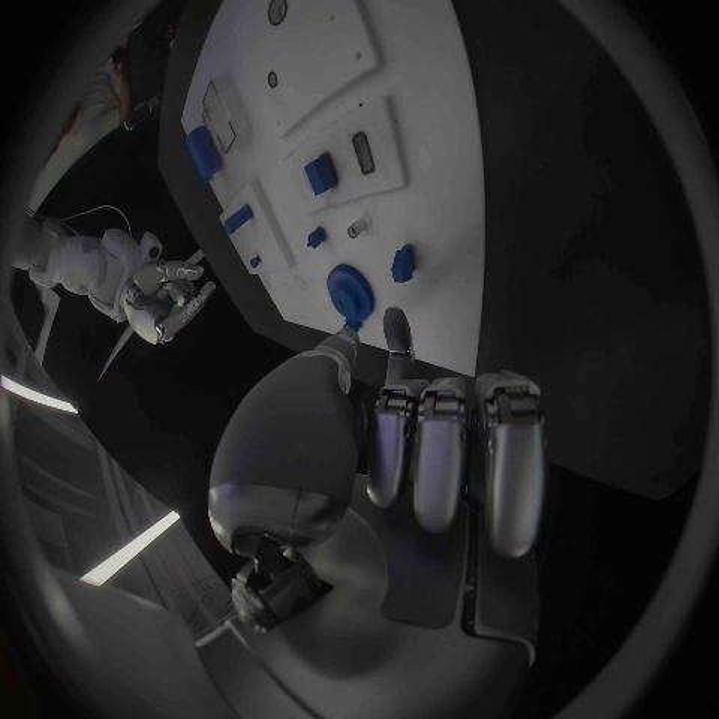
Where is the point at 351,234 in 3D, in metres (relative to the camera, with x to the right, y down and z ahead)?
(-0.011, -0.089, 0.168)

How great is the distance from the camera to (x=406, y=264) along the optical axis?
0.156m

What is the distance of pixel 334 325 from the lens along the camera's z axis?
0.342m

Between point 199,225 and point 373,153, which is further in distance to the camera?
point 199,225

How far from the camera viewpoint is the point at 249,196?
0.209 metres

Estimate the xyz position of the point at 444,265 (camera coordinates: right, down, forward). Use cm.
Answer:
(6.6, -6.2, 15.4)

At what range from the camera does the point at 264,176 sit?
0.190m

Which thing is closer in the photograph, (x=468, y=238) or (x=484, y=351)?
(x=468, y=238)

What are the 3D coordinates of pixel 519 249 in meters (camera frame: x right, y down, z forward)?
(0.109, -0.062, 0.111)

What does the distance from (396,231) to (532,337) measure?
0.140 meters

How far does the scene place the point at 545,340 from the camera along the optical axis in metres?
0.134

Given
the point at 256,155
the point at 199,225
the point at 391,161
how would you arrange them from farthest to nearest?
the point at 199,225 > the point at 256,155 > the point at 391,161

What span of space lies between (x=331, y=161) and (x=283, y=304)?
316 mm

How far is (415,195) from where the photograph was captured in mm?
129

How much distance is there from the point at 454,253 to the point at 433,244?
0.058 feet

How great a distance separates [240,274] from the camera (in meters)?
0.499

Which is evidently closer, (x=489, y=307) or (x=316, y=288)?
(x=489, y=307)

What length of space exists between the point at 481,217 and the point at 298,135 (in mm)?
163

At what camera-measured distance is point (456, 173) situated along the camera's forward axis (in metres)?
0.102

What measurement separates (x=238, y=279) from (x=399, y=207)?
56.0 centimetres

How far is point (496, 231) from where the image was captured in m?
0.114

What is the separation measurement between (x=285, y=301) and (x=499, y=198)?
387mm

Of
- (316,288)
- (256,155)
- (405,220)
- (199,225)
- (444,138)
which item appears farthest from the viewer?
(199,225)
